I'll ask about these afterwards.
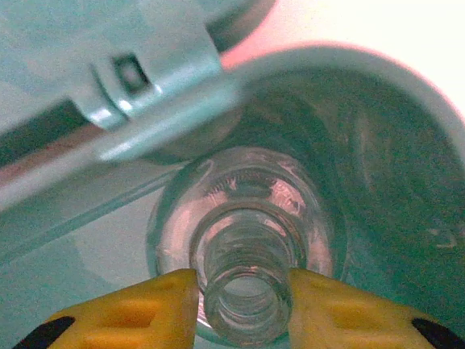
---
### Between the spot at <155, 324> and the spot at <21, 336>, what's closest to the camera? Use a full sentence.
Measured from the camera, the closer of the spot at <155, 324> and the spot at <21, 336> is the spot at <155, 324>.

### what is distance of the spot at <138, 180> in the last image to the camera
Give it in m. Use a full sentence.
The camera sees the spot at <138, 180> in the last image at a depth of 0.171 meters.

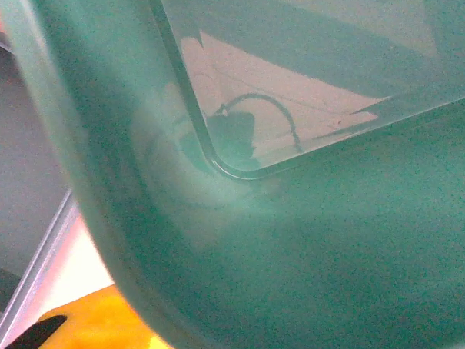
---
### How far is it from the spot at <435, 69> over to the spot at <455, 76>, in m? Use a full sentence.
The spot at <455, 76> lies at a distance from the spot at <435, 69> of about 0.010 meters.

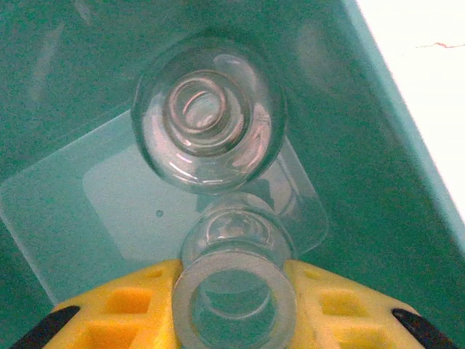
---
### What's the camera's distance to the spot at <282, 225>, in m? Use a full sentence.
The depth at the spot at <282, 225> is 0.194 meters.

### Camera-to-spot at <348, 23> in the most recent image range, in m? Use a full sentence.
The spot at <348, 23> in the most recent image has a depth from the camera of 0.068 meters.

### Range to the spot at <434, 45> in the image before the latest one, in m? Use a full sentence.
Relative to the camera, the spot at <434, 45> in the image before the latest one sits at a depth of 0.143 meters.

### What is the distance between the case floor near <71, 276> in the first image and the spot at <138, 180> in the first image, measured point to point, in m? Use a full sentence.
The case floor near <71, 276> in the first image and the spot at <138, 180> in the first image are 0.067 meters apart.

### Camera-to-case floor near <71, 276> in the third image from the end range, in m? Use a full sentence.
Relative to the camera, the case floor near <71, 276> in the third image from the end sits at a depth of 0.177 meters.

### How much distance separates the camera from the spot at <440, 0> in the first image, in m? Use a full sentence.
From where the picture was taken, the spot at <440, 0> in the first image is about 0.159 meters away.

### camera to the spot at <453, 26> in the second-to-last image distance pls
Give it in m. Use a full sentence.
From where the picture was taken, the spot at <453, 26> in the second-to-last image is about 0.142 meters away.

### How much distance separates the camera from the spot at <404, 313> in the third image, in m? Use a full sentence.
The spot at <404, 313> in the third image is at a depth of 0.061 meters.

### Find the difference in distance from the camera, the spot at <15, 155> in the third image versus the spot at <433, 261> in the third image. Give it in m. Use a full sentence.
Measured from the camera, the spot at <15, 155> in the third image sits behind the spot at <433, 261> in the third image by 0.089 meters.

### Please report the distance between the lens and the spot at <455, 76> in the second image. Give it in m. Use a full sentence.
From where the picture was taken, the spot at <455, 76> in the second image is about 0.145 meters away.

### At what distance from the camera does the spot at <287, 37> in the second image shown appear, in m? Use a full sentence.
The spot at <287, 37> in the second image shown has a depth from the camera of 0.141 meters.

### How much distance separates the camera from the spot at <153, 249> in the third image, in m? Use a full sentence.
The depth of the spot at <153, 249> in the third image is 0.198 meters.

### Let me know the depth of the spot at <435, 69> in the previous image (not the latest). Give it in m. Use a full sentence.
Seen from the camera, the spot at <435, 69> in the previous image (not the latest) lies at a depth of 0.145 meters.

